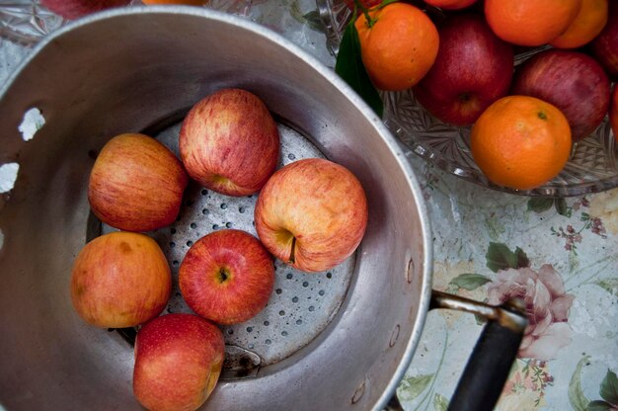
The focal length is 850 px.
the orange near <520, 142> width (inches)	2.6
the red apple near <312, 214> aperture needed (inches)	2.9
